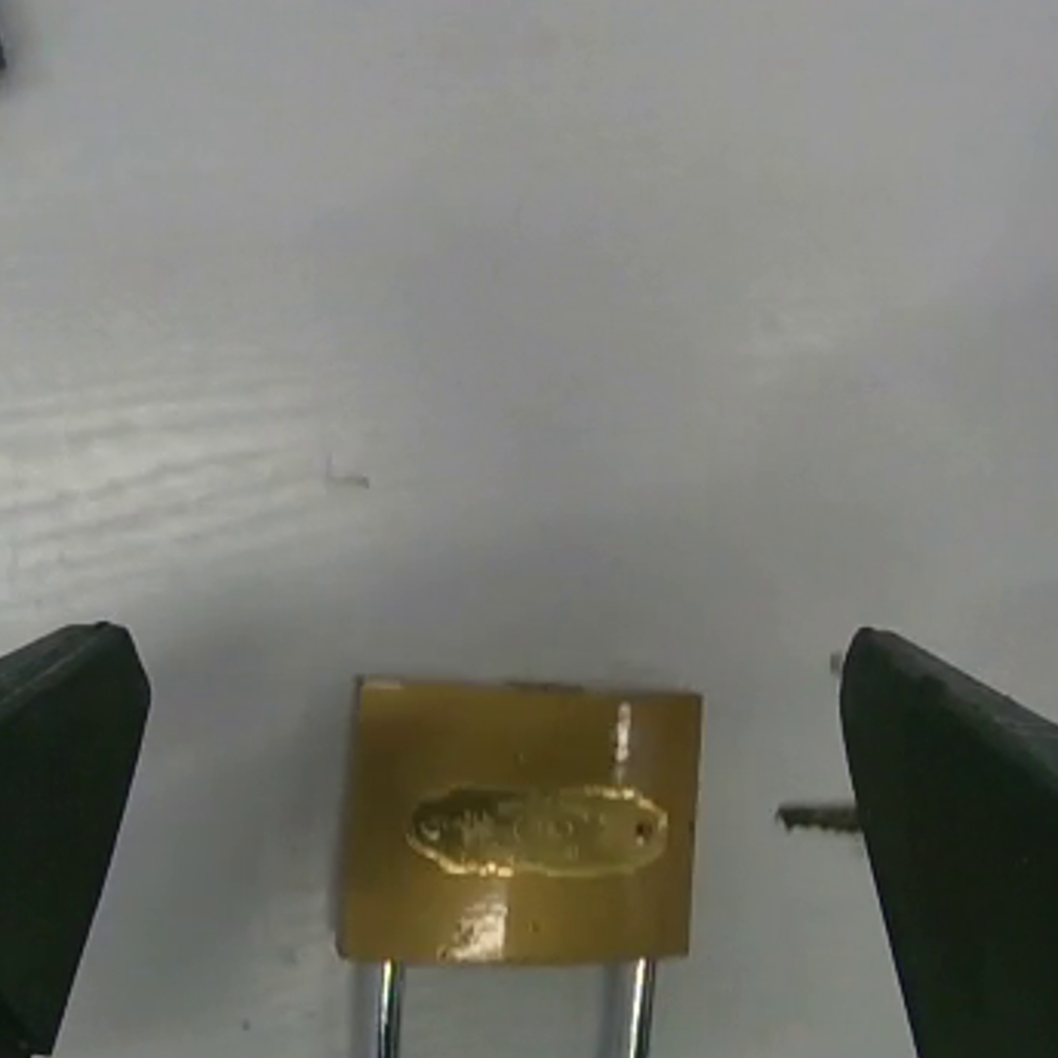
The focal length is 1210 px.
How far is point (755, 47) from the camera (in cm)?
25.4
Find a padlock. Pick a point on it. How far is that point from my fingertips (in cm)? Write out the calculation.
Where the fingertips would meet: pixel (486, 644), depth: about 15.0 cm
Padlock: pixel (521, 816), depth: about 21.8 cm
Forward = object depth - fingertip depth = 21.8 - 15.0 = 6.8 cm
Right of the fingertips: about 0.4 cm
Down from the fingertips: about 3.9 cm
Distance = sqrt(forward^2 + right^2 + down^2) = sqrt(6.8^2 + 0.4^2 + 3.9^2) = 7.8 cm
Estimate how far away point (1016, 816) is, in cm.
9.8
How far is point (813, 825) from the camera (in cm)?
24.9
